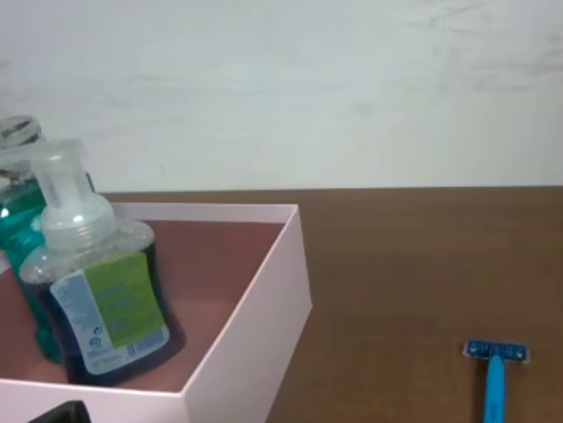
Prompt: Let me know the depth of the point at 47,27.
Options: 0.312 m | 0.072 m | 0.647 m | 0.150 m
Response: 0.647 m

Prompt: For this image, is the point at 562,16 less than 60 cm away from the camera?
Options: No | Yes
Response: Yes

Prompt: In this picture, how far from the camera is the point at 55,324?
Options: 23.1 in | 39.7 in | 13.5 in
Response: 13.5 in

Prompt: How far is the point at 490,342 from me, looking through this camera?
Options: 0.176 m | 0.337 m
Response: 0.337 m

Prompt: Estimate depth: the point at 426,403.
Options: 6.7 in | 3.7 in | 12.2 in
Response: 12.2 in

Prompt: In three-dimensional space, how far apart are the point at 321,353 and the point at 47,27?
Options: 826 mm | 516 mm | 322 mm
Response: 516 mm

